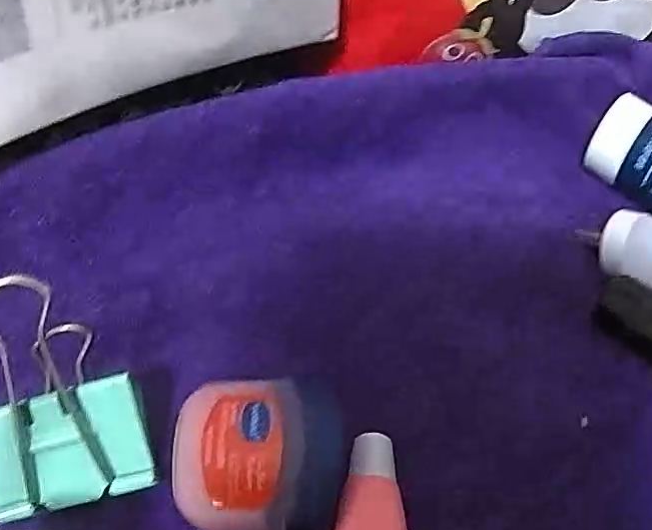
(1) Where along the depth axis is pixel <564, 454>, counting from the camera? No need to be exact.
Solution: 0.14 m
(2) Give me the range from the camera to the purple towel located at <376, 254>. No need to be exact.
Solution: 0.18 m
(3) From this vantage point, how far off is the mint binder clip located at <65, 445>? No need to be exact.
Solution: 0.12 m
